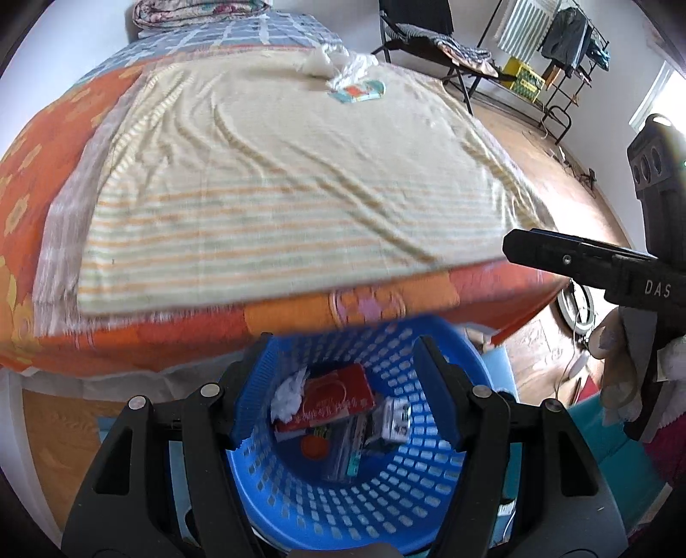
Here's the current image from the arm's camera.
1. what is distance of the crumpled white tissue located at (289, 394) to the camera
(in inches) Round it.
13 in.
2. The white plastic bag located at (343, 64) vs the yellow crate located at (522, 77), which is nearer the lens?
The white plastic bag.
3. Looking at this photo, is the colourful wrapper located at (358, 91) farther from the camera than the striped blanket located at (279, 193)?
Yes.
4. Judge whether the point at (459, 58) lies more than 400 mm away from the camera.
Yes.
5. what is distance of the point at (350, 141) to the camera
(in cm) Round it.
25 cm.
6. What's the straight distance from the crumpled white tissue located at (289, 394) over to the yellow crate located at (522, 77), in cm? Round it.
240 cm.
